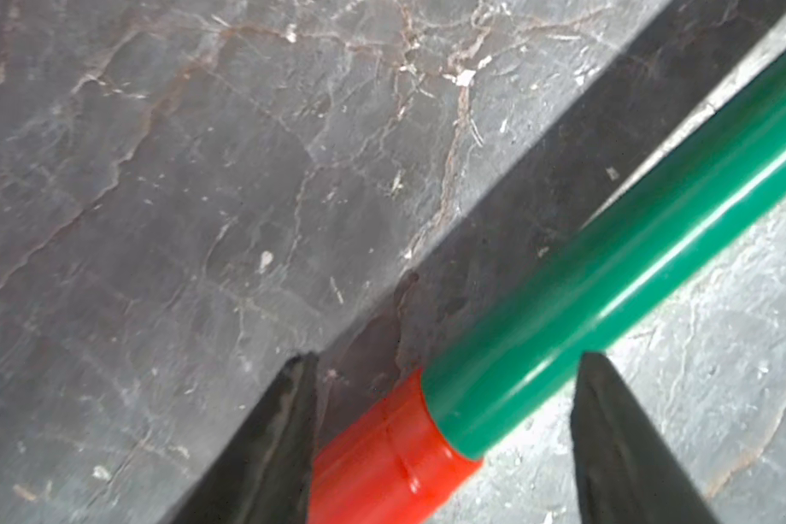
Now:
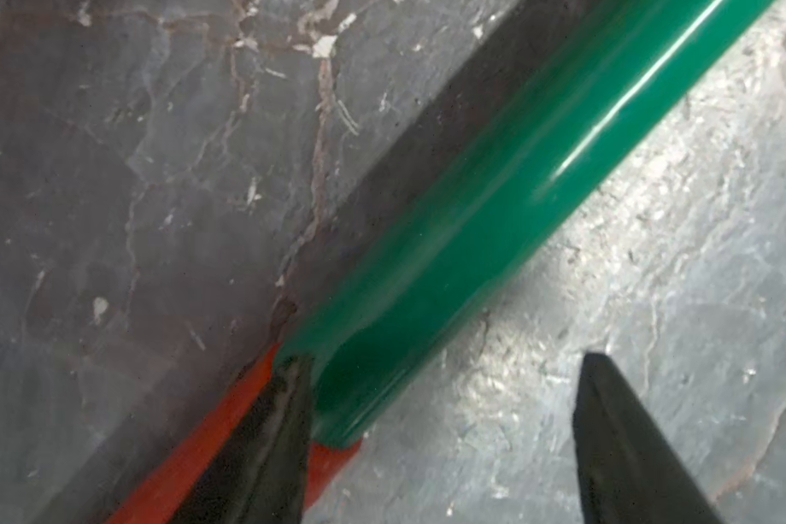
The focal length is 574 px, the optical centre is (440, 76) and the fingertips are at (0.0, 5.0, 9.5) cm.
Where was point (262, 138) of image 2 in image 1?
[410, 141]
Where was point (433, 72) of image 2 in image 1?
[543, 106]
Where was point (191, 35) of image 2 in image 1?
[368, 58]
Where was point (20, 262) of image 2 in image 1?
[210, 216]
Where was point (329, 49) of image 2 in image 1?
[468, 80]
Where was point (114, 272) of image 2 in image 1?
[281, 232]
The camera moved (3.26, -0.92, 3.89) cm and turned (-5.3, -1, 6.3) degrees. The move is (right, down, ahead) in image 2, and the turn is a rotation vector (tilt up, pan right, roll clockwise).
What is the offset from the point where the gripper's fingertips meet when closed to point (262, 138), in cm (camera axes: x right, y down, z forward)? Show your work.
In image 1: (410, 141)
Lens distortion: small
Without the rotation = (410, 141) rotated by (5.3, 1, -6.3) degrees = (425, 90)
Parallax in x = 425 - 262 = 163 px
Pixels from centre = 425 - 440 = -15 px
Depth = (focal length · move right - pixels from centre · move ahead) / parallax = (574 · 3.26 - (-15) · 3.89) / 163 = (1871.24 - (-58.35)) / 163 = 1929.59 / 163 = 11.8 cm
Right of the camera = (x - centre x) · depth / focal length = (262 - 440) · 11.8 / 574 = -3.7 cm
Down from the camera = (y - centre y) · depth / focal length = (138 - 76) · 11.8 / 574 = 1.3 cm
Offset = (right, down, depth) - fingertips = (-3.7, 1.3, 11.8) - (0.0, 5.0, 9.5) = (-3.7, -3.7, 2.3) cm
Would the fingertips close on that exact spot? no
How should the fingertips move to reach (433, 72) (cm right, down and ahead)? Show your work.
In image 1: (543, 106)
Lens distortion: small
Without the rotation = (543, 106) rotated by (5.3, 1, -6.3) degrees = (553, 41)
Parallax in x = 553 - 433 = 120 px
Pixels from centre = 553 - 440 = 113 px
Depth = (focal length · move right - pixels from centre · move ahead) / parallax = (574 · 3.26 - 113 · 3.89) / 120 = (1871.24 - 439.57) / 120 = 1431.67 / 120 = 11.9 cm
Right of the camera = (x - centre x) · depth / focal length = (433 - 440) · 11.9 / 574 = -0.1 cm
Down from the camera = (y - centre y) · depth / focal length = (72 - 76) · 11.9 / 574 = -0.1 cm
Offset = (right, down, depth) - fingertips = (-0.1, -0.1, 11.9) - (0.0, 5.0, 9.5) = (-0.1, -5.1, 2.4) cm
Would the fingertips close on that exact spot? no
